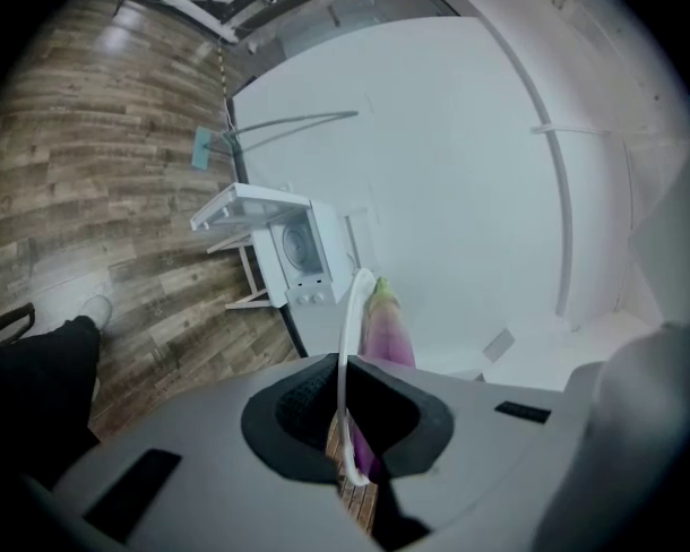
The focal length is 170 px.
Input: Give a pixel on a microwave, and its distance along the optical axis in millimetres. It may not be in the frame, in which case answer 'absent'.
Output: (299,250), 859 mm
